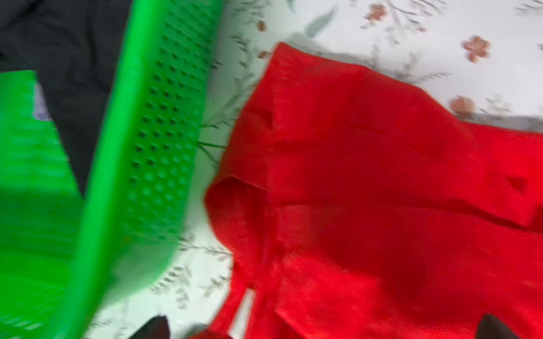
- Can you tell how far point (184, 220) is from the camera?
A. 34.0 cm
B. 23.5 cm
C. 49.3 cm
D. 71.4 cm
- B. 23.5 cm
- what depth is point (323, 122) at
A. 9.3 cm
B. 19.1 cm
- B. 19.1 cm
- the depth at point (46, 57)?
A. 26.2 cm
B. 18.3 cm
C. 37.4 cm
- A. 26.2 cm
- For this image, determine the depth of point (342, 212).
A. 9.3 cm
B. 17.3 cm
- B. 17.3 cm
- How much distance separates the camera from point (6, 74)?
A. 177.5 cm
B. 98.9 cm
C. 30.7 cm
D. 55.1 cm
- C. 30.7 cm
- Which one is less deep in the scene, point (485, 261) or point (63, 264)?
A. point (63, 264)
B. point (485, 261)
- B. point (485, 261)
